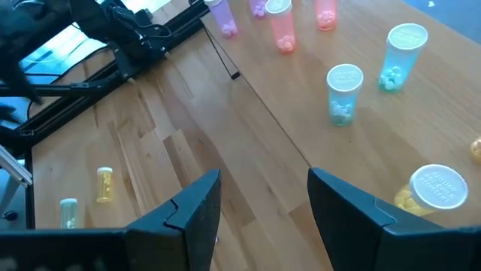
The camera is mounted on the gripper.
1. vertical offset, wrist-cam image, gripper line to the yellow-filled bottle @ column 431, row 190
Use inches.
0.9 inches down
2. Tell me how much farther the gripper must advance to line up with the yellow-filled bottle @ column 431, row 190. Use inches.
0.9 inches
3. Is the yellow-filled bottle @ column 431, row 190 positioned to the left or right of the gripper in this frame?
right
